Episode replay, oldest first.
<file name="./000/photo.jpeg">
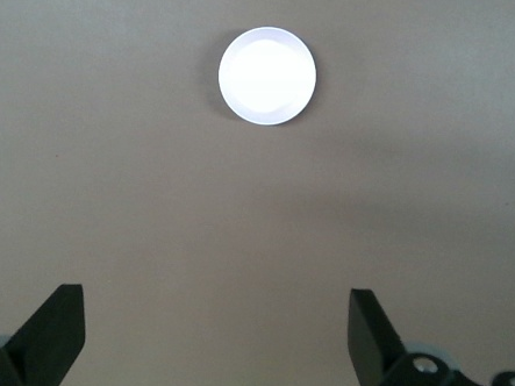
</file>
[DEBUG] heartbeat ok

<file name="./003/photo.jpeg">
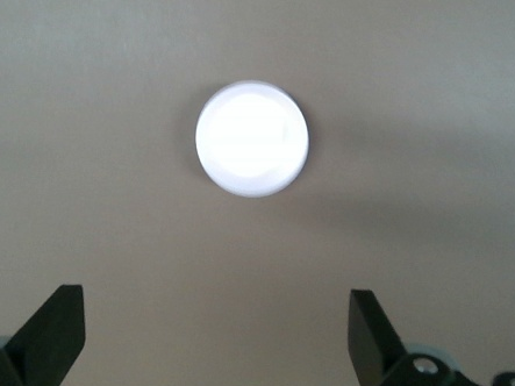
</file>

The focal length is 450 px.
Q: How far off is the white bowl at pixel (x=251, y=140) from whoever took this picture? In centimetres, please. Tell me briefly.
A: The camera is 51.2 centimeters from the white bowl at pixel (x=251, y=140).
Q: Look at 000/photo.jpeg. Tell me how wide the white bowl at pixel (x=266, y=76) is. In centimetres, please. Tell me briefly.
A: Best guess: 12.4 centimeters.
